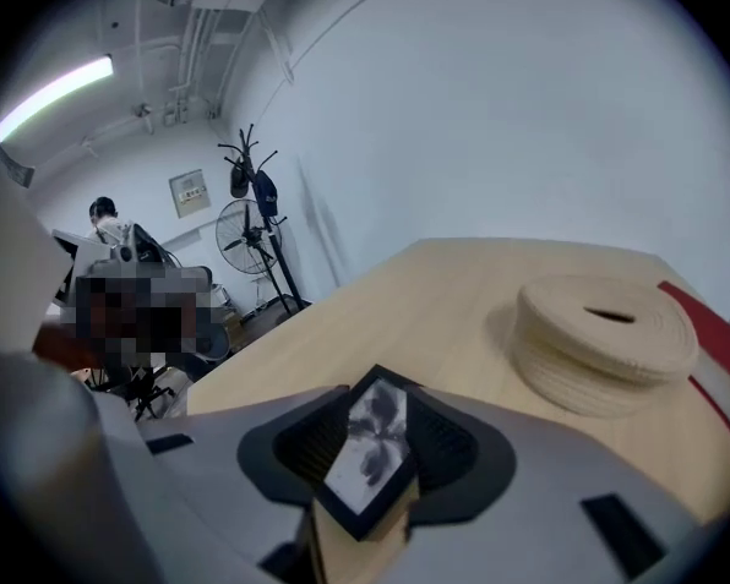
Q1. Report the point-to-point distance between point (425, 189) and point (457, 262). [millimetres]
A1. 437 mm.

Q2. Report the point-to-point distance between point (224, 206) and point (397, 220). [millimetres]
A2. 2629 mm.

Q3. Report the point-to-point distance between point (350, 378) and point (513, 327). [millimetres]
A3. 253 mm.

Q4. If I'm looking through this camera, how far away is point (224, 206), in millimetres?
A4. 2158 mm.

